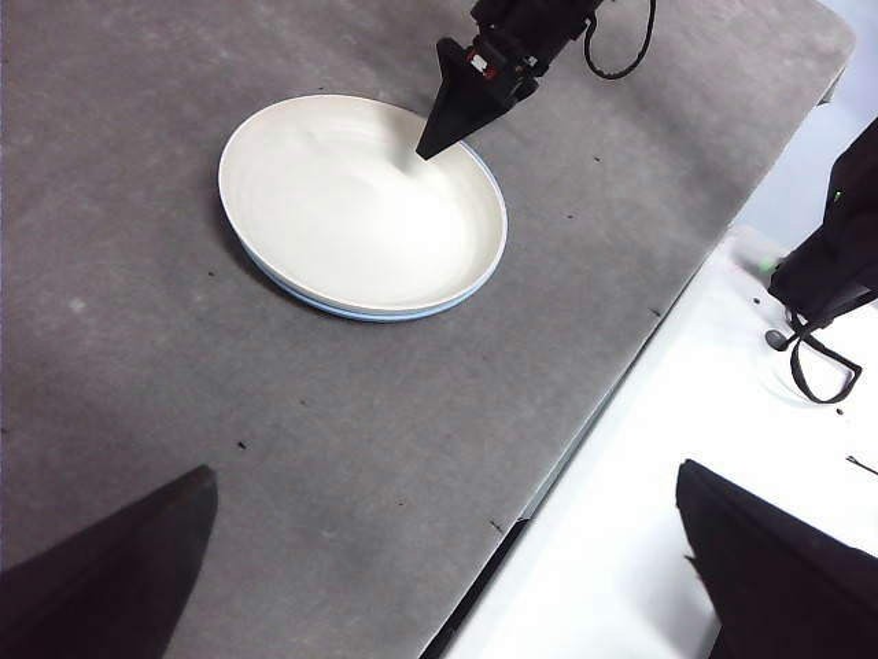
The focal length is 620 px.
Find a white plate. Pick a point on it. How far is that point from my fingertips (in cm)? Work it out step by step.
Where the fingertips would meet: pixel (454, 480), depth ≈ 12.3 cm
White plate: pixel (360, 203), depth ≈ 46.6 cm
Forward = object depth - fingertip depth = 46.6 - 12.3 = 34.3 cm
Right of the fingertips ≈ -6.8 cm
Down from the fingertips ≈ -12.4 cm
Straight-line distance = sqrt(forward^2 + right^2 + down^2) = sqrt(34.3^2 + (-6.8)^2 + (-12.4)^2) = 37.1 cm
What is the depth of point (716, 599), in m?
0.107
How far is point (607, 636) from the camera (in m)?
0.358
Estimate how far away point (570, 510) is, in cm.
39.1
